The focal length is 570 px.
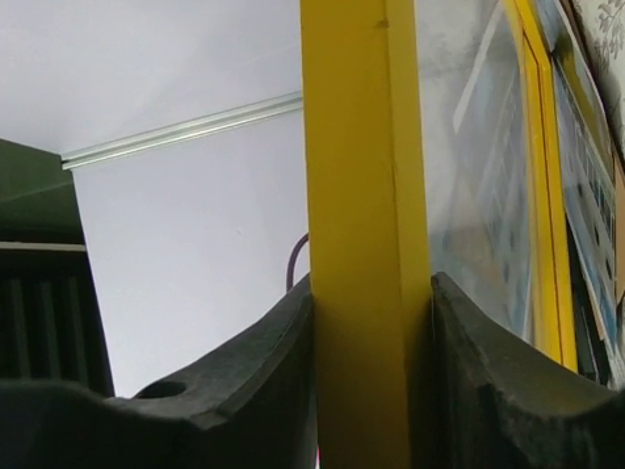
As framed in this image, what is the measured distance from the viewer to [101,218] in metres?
1.232

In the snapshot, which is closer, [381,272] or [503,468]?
[503,468]

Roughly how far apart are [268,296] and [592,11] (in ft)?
2.860

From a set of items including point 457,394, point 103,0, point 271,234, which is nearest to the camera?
point 457,394

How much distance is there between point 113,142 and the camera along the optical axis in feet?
3.912

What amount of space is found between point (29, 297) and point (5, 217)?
51.9 cm

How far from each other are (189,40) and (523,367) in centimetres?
80.3

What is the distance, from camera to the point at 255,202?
1.125 m

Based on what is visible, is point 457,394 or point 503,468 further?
point 457,394

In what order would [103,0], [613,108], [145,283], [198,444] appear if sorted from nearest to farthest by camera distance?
[198,444]
[613,108]
[103,0]
[145,283]

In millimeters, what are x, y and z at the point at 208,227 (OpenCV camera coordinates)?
(-203, -14, 1157)

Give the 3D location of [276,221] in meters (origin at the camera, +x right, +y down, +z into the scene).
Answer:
(-0.066, -0.026, 1.112)

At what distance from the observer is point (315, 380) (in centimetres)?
11.4

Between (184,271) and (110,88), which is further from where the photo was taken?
(184,271)

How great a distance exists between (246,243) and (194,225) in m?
0.115

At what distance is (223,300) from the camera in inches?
45.20

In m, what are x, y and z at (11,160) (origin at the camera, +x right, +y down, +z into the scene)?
(-0.969, -0.241, 1.950)

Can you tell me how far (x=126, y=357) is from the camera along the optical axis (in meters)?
1.221

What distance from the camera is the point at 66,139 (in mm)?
1136

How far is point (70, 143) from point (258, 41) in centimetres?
52.0

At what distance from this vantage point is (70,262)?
2.682 metres

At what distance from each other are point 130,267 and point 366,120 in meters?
1.170

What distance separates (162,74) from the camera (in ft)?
2.954
